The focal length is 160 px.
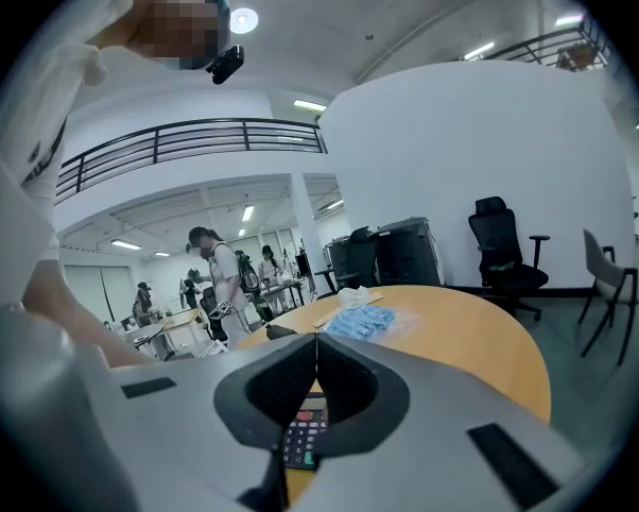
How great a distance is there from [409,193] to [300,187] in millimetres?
1683

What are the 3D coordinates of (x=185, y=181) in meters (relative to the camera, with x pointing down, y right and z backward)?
(-1.008, -1.808, -1.660)

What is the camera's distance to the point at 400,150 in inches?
69.25

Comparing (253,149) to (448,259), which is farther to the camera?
(253,149)

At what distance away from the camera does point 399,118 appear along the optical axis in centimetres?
158.6

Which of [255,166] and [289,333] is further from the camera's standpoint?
[255,166]

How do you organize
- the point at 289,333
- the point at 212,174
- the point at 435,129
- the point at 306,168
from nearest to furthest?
the point at 289,333, the point at 435,129, the point at 212,174, the point at 306,168

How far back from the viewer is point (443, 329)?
0.381 metres

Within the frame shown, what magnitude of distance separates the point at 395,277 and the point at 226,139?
3229 mm

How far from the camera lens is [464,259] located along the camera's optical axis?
1.511m

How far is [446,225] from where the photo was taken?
160.2 centimetres

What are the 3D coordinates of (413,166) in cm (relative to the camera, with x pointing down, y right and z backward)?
(-113.8, 119.3, -170.5)

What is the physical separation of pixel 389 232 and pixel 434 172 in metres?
1.004

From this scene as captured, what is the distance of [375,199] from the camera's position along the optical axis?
2.345 metres

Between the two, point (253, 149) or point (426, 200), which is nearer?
point (426, 200)

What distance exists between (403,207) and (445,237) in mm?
671

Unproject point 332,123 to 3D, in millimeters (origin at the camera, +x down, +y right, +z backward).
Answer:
(-2496, 252, -2509)

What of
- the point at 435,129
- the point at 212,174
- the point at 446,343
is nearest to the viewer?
the point at 446,343

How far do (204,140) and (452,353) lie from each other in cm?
340.7

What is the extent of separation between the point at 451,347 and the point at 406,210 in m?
2.065

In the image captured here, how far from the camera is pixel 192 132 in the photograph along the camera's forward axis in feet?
5.788

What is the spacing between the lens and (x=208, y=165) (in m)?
1.817

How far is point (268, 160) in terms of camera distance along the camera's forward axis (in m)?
2.278
